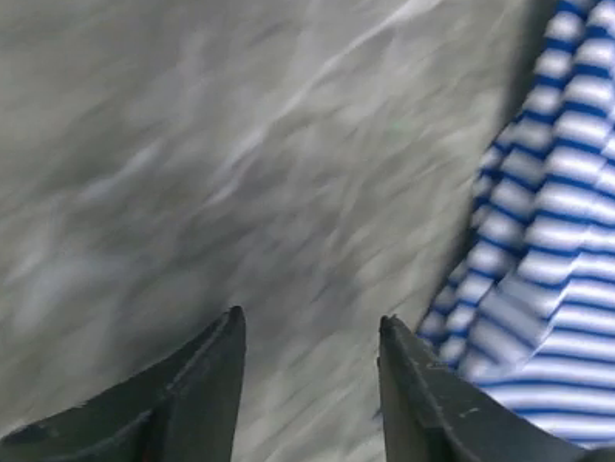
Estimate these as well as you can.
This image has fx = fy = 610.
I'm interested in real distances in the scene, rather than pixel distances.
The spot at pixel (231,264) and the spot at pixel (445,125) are 7.3 cm apart.
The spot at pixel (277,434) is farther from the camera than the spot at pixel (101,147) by 5.1 cm.
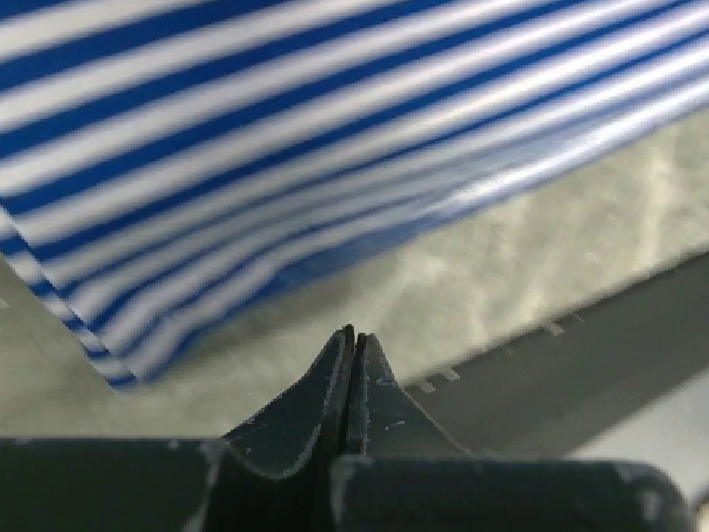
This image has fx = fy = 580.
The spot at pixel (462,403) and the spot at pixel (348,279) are 9.3 cm apart.
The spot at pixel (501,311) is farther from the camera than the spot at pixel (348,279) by 4.7 cm.
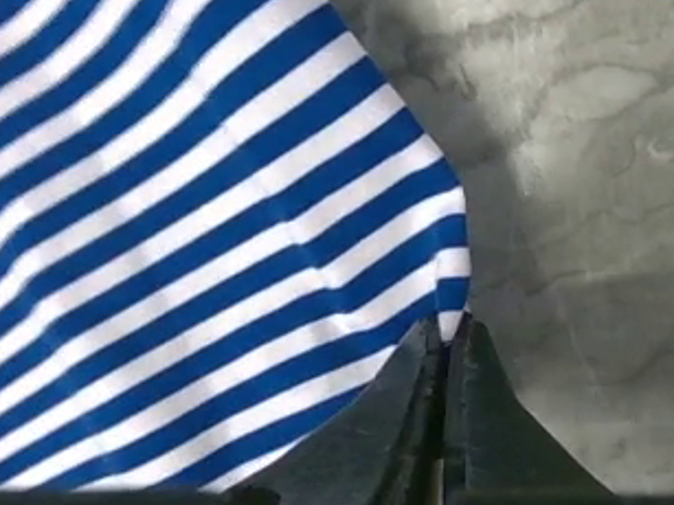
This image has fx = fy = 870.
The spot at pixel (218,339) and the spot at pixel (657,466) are 8.4 cm apart.
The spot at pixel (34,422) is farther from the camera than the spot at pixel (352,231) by 4.8 cm.
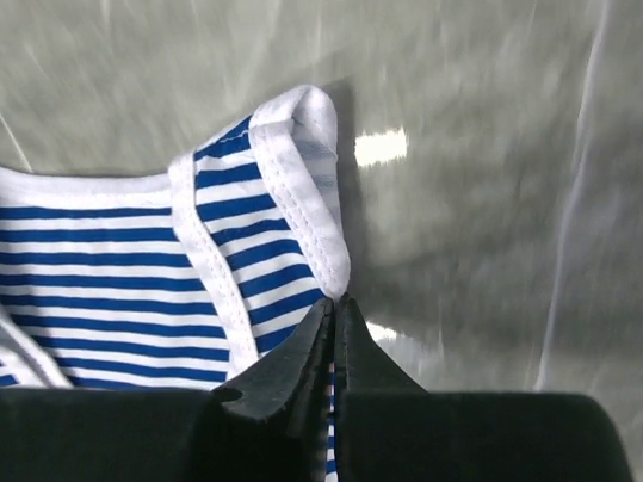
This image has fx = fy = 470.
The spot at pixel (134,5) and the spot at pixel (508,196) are 13.2 cm apart.
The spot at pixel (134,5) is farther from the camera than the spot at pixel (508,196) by 2.4 cm.
